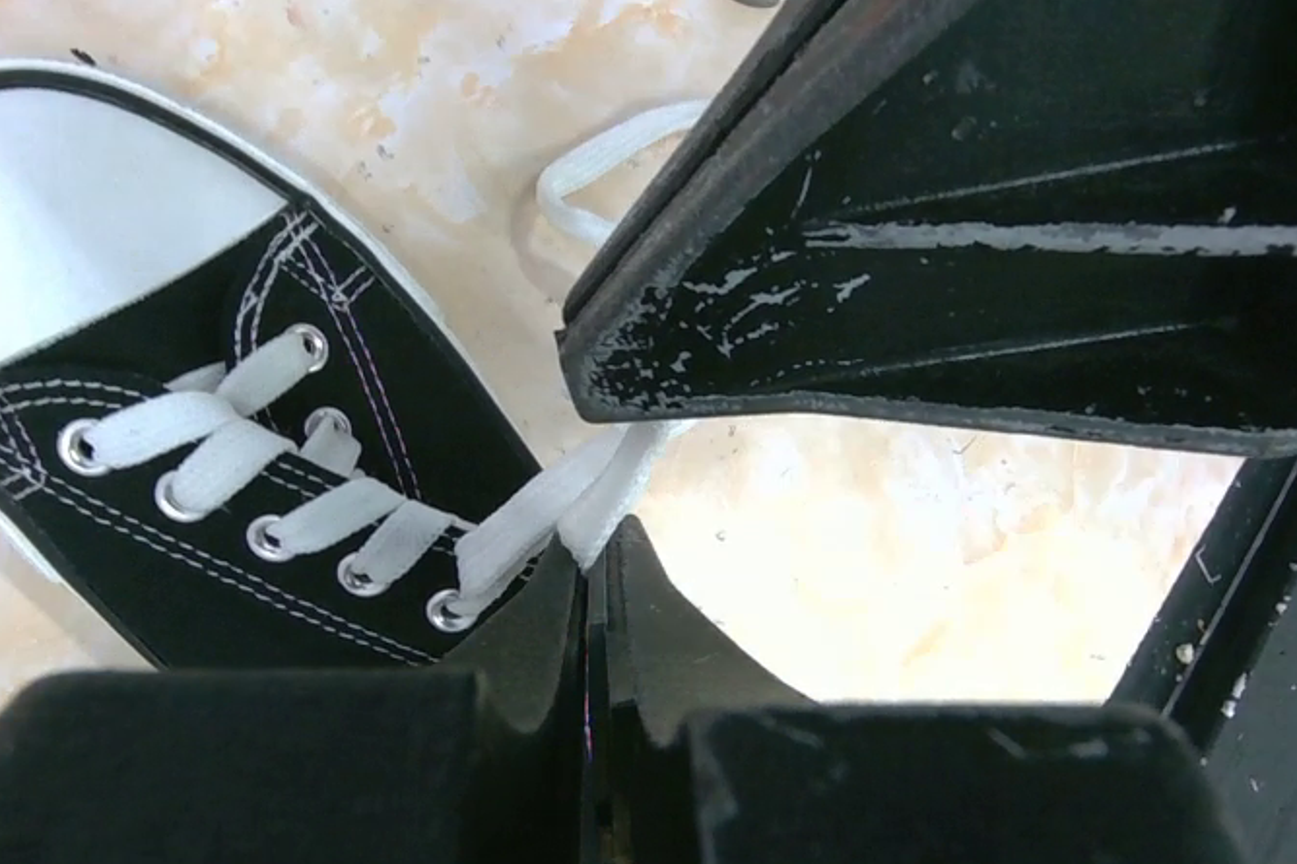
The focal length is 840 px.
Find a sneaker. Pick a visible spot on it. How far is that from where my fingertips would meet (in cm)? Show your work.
Where the fingertips would meet: at (602, 536), depth ≈ 14.9 cm
Sneaker: at (202, 406), depth ≈ 14.2 cm
Forward = object depth − fingertip depth = 14.2 − 14.9 = -0.7 cm
Right of the fingertips ≈ -6.8 cm
Down from the fingertips ≈ -2.3 cm
Total distance = √(forward² + right² + down²) = √((-0.7)² + (-6.8)² + (-2.3)²) = 7.2 cm
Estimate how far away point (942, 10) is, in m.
0.066
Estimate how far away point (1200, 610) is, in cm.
29.0
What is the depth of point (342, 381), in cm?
16.6
